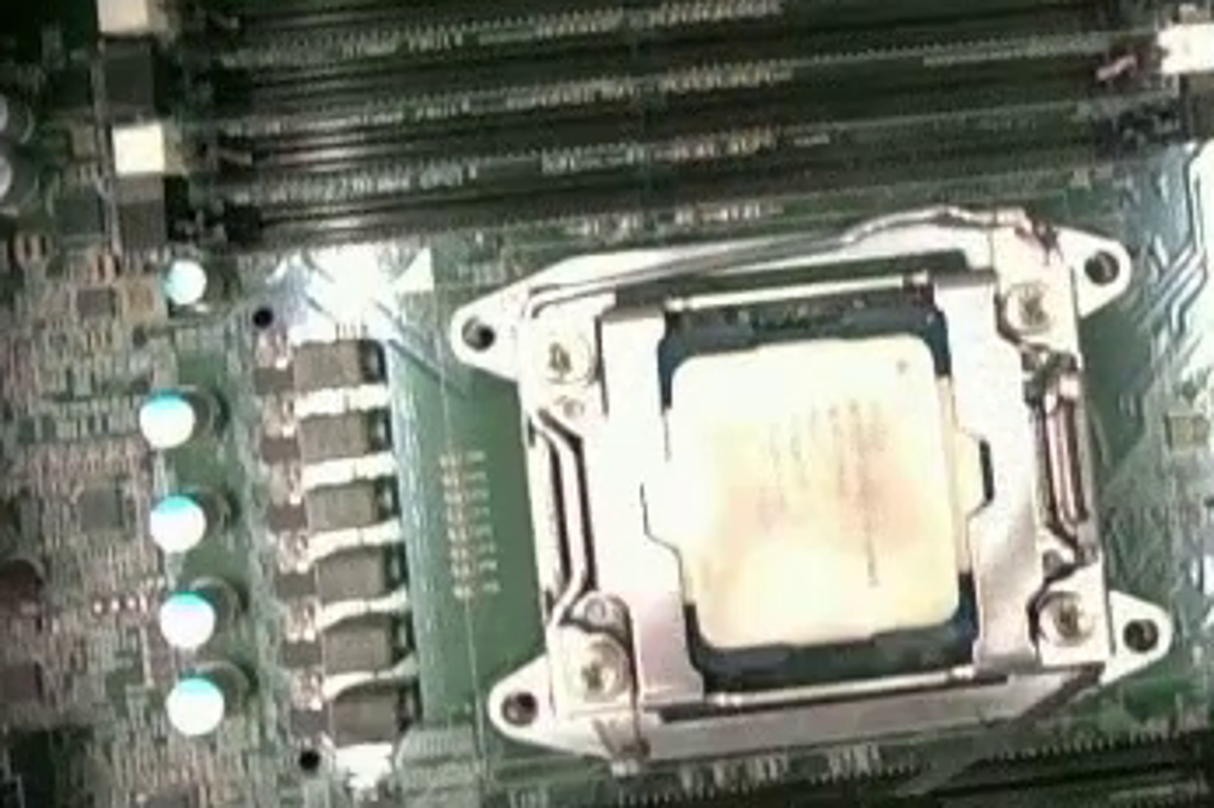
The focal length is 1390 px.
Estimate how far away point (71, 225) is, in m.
0.205
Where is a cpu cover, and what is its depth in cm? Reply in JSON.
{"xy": [582, 494], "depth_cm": 20.3}
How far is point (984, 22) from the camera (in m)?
0.210
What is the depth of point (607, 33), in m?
0.208
